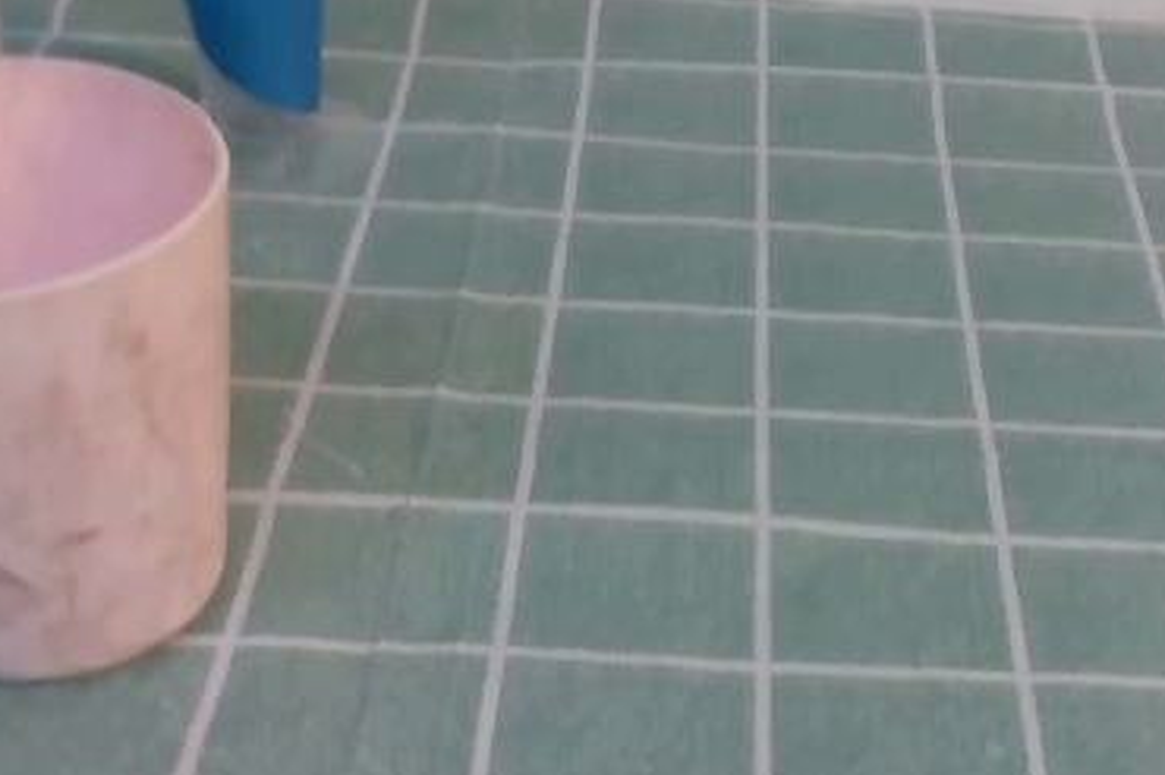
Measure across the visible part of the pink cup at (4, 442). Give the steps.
Physical span ~ 9.8 cm
Endpoints: (4, 55), (4, 675)
Apparent span = 675 - 55 = 620 px
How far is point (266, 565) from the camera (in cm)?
34.0
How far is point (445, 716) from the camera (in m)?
0.316
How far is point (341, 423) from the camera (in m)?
0.361
